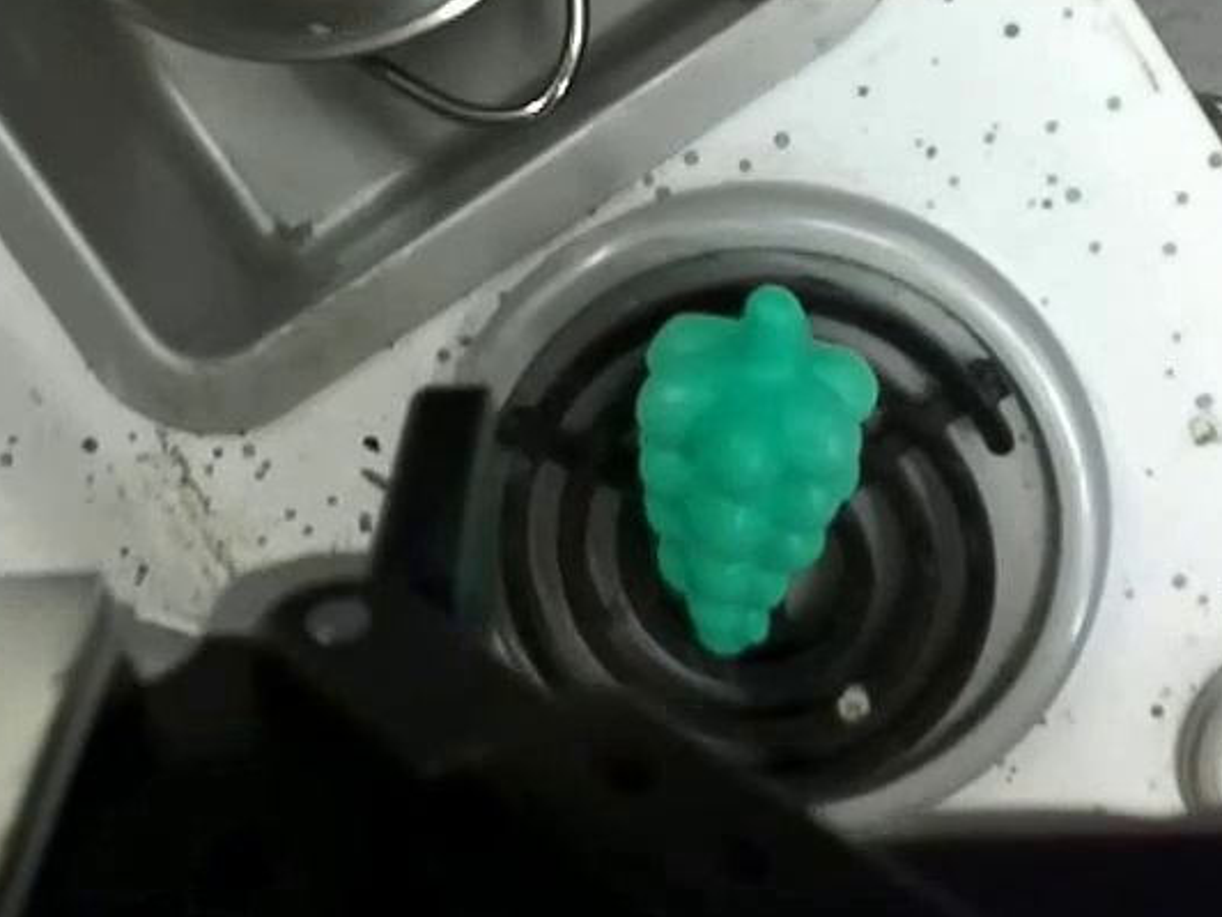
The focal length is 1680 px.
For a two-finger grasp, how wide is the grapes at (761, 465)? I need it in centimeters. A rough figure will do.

4

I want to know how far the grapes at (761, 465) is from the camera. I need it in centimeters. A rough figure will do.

27

